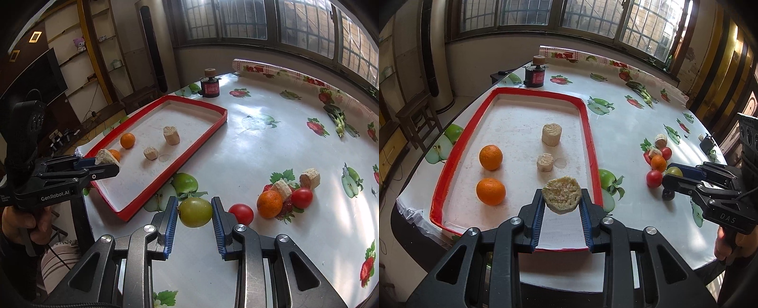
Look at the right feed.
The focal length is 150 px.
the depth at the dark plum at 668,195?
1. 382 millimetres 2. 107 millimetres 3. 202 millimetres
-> 3
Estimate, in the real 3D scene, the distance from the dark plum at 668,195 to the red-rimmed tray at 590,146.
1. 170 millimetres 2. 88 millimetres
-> 1
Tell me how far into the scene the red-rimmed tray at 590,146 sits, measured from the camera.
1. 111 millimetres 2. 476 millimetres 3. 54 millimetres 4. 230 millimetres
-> 4
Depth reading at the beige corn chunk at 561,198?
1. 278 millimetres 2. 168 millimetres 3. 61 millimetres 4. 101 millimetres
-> 4
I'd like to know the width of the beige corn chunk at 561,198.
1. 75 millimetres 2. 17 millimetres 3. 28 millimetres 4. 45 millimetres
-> 3
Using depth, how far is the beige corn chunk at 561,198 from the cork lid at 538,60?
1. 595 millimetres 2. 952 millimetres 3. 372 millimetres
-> 3
